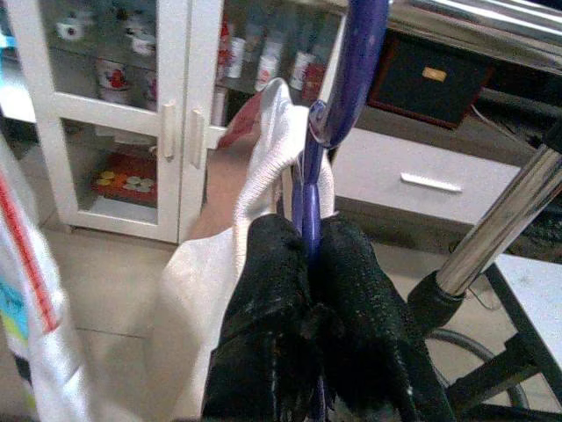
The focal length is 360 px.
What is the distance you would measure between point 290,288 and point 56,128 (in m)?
0.971

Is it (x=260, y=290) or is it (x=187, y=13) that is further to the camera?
(x=187, y=13)

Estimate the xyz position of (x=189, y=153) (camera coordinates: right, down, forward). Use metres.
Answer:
(-0.228, -0.136, 0.880)

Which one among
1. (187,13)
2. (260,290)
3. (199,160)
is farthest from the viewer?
(199,160)

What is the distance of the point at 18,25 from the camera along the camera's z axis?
0.706 metres

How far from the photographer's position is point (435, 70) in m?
0.815

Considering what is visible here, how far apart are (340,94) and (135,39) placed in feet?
2.712

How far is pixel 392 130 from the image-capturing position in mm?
834

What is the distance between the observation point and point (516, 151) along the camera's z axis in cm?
89.6

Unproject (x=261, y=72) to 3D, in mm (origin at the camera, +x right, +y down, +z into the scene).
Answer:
(-44, -297, 777)

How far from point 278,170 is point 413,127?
0.817 meters

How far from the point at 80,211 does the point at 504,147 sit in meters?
1.153

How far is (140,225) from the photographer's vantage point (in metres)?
1.060

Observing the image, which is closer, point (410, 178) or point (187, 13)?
point (187, 13)

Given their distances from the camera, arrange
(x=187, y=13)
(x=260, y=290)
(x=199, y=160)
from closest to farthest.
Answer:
(x=260, y=290), (x=187, y=13), (x=199, y=160)

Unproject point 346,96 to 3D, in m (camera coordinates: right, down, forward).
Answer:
(0.012, -0.020, 0.063)

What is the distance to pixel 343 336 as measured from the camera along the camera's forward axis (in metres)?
0.061

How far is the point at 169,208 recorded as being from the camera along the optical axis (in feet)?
3.302

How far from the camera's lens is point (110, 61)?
77.1 centimetres

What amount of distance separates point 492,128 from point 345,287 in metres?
1.076

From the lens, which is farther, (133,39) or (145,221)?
(145,221)

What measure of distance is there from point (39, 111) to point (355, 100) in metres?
0.965

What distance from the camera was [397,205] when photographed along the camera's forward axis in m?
0.939
